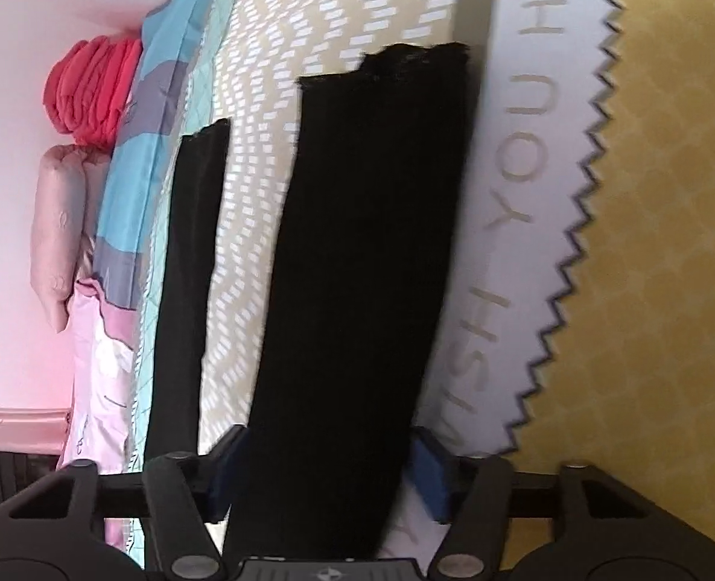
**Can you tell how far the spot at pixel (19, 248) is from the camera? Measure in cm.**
That's 121.0 centimeters.

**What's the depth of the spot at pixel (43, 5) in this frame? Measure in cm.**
96.7 centimeters or so.

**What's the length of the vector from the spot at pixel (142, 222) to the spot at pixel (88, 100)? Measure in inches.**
Roughly 23.6 inches.

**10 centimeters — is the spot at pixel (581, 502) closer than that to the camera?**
Yes.

